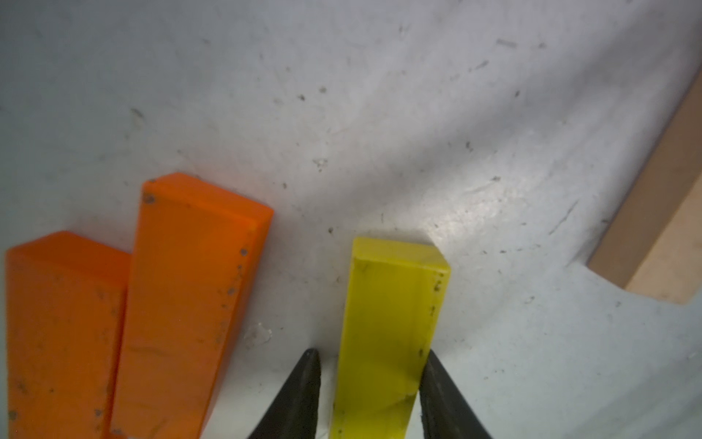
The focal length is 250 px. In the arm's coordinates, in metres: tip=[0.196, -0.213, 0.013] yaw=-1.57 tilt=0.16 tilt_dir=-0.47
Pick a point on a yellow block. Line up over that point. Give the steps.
Yellow block: pixel (392, 304)
Going straight down, the gripper lands at: (363, 360)
Offset right in the picture ~ 0.007 m
Offset up in the picture ~ 0.035 m
Picture right, in the arm's axes = (cos(yaw), sin(yaw)) = (cos(-1.57), sin(-1.57)) = (0.001, -1.000)
Picture up, in the arm's axes = (-sin(yaw), cos(yaw)) = (1.000, 0.001)
Move = offset right * picture right + offset up * picture up = 0.007 * (0.001, -1.000) + 0.035 * (1.000, 0.001) = (0.035, -0.007) m
Goal = tip + move = (0.196, -0.213) + (0.035, -0.007) = (0.231, -0.220) m
Length of the move = sqrt(0.035**2 + (-0.007)**2) = 0.036 m
Lined up to begin with (within 0.02 m)? 0.036 >= 0.02, so no
